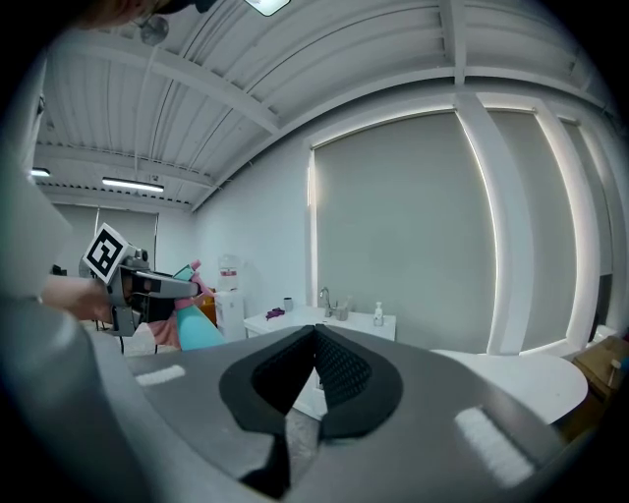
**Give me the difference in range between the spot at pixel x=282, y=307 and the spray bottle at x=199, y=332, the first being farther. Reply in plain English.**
It's 1.208 m deeper.

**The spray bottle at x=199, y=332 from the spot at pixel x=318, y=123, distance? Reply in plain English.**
Around 1.895 m.

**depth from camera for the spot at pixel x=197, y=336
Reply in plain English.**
About 0.180 m from the camera.

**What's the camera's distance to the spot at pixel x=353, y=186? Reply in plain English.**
Somewhere near 1.267 m.

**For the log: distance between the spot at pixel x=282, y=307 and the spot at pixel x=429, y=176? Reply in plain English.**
Best guess: 1.726 m.

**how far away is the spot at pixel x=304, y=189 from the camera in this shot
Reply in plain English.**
About 1.382 m.

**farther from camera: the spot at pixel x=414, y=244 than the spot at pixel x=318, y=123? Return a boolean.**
False

